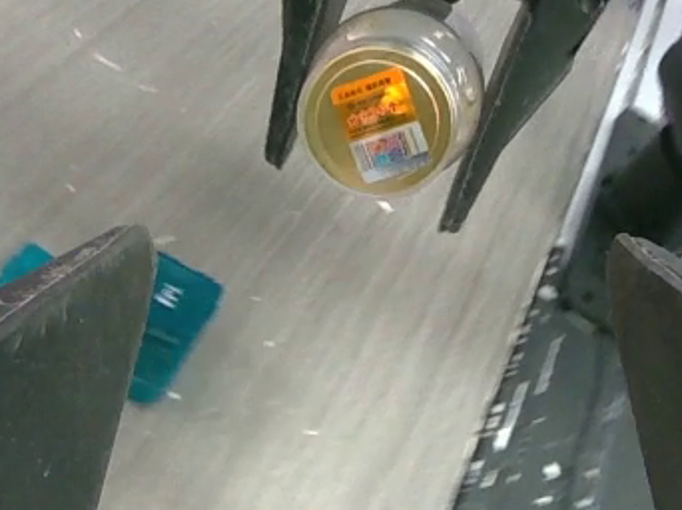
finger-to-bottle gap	0.05 metres
